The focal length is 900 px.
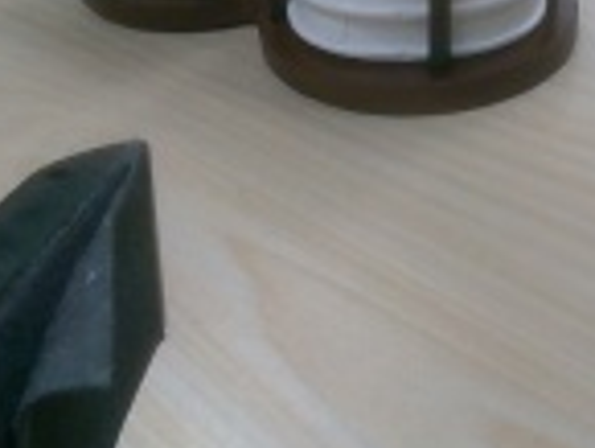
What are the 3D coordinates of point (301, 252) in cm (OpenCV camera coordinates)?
(0.2, 0.7, 22.1)

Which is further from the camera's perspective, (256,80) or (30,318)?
(256,80)

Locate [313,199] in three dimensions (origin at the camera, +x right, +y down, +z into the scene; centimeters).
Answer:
(0.5, -0.7, 23.6)

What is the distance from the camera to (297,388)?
189mm

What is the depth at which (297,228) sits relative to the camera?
0.229 m

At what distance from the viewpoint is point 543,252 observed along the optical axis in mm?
208

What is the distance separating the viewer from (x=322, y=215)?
9.10 inches

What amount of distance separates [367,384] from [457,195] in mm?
64

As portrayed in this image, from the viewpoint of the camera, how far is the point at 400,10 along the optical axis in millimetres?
247

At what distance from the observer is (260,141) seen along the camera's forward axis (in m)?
0.260

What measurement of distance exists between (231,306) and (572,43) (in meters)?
0.142

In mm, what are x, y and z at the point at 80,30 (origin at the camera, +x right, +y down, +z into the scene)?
(-78, -71, 330)

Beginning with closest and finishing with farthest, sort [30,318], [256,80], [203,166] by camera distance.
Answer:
[30,318] < [203,166] < [256,80]

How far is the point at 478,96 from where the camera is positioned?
255 millimetres

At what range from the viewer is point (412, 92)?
0.833ft

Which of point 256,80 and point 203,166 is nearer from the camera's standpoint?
point 203,166

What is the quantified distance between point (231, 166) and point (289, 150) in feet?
0.055

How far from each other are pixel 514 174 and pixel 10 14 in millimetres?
212

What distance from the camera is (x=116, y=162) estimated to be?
0.094 metres

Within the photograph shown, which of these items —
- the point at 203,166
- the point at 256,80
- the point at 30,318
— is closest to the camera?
the point at 30,318

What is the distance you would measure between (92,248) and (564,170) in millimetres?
171

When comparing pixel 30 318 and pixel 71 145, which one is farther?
pixel 71 145

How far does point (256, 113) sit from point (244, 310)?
0.082m
